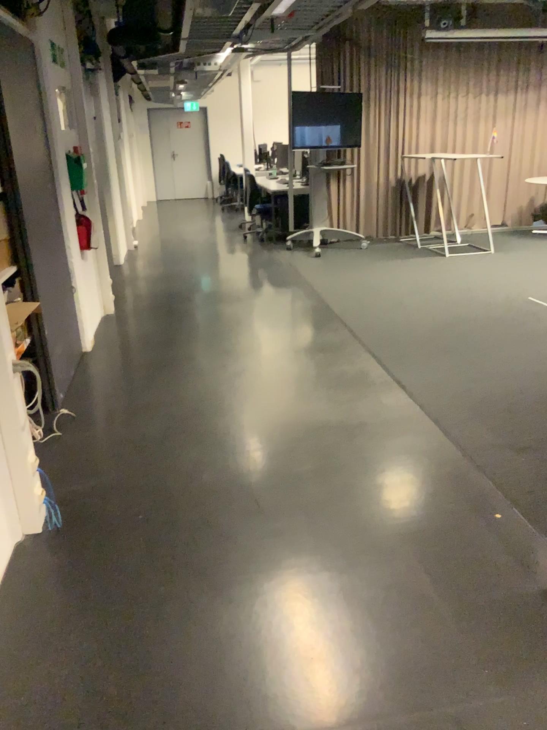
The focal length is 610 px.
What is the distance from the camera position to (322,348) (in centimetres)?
436

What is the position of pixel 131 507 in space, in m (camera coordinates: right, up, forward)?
(-0.60, -0.64, 2.58)

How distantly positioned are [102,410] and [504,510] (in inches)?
86.1

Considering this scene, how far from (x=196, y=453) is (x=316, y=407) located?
0.78m

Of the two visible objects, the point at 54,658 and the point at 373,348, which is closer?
the point at 54,658

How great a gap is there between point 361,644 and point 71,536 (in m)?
1.21

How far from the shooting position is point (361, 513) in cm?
249

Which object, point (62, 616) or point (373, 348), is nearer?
point (62, 616)

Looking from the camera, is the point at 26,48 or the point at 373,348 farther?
the point at 373,348

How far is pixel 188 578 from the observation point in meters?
2.15

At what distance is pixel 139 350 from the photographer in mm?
4426

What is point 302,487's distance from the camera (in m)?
2.68

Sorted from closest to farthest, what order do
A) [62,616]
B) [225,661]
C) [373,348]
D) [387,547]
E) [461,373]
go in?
[225,661], [62,616], [387,547], [461,373], [373,348]

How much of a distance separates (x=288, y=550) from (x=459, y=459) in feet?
3.37

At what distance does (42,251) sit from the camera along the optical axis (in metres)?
3.48

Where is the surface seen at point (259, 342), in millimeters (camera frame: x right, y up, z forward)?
(-97, 109, 4508)

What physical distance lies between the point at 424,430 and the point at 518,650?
1418mm

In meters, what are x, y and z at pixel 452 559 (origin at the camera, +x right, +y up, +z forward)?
(0.65, -0.73, 2.20)

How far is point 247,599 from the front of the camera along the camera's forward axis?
80.5 inches

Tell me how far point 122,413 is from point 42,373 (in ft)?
2.16

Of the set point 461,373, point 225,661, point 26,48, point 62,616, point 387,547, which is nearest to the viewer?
point 225,661

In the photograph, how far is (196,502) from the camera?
2602 mm

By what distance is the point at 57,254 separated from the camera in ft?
12.4
